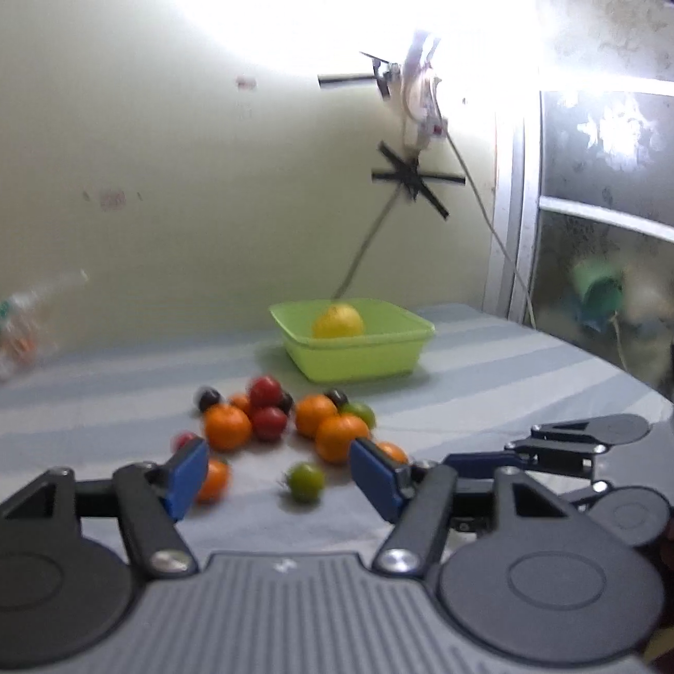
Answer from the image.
I'm wondering whether the small green tomato is less wide than 0.056 m. Yep.
